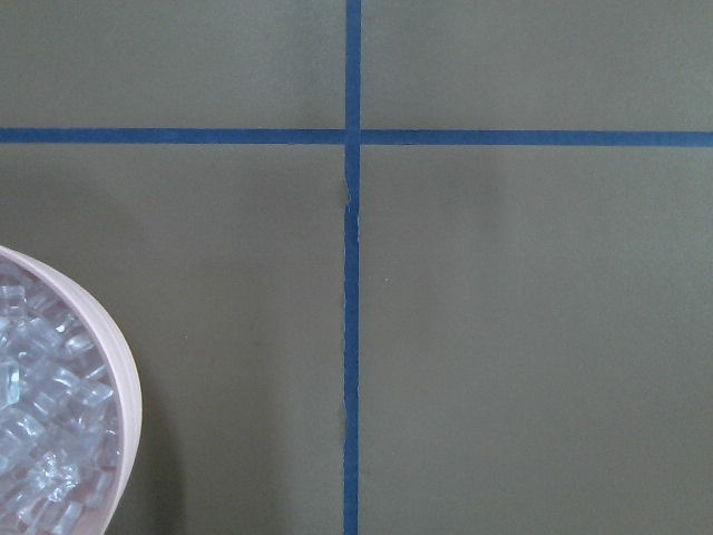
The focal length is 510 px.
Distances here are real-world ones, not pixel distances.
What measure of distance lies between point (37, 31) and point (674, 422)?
506 mm

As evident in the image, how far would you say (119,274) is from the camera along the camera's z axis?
34.4cm

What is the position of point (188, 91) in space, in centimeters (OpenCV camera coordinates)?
(-11.3, -11.6, 34.4)

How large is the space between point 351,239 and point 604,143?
0.184 metres

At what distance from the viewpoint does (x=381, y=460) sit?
0.348m

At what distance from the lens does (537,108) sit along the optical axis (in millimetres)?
349

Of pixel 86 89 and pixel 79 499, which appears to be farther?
pixel 86 89

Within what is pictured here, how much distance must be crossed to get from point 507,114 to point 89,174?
283 mm

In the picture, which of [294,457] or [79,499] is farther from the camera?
[294,457]

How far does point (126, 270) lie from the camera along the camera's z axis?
344 millimetres

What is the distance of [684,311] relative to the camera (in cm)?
35.2

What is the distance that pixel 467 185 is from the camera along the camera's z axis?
34.8cm

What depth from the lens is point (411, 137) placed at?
1.139 feet

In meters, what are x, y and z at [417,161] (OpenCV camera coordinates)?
(0.040, -0.071, 0.347)

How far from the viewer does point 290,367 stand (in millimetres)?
346

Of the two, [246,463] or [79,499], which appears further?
[246,463]

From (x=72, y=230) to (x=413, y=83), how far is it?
24.8 cm

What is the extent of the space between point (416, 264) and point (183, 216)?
0.159 metres

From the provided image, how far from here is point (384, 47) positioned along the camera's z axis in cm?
34.7

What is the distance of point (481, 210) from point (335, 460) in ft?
0.642

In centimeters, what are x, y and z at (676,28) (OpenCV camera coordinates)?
(21.8, -16.3, 35.1)
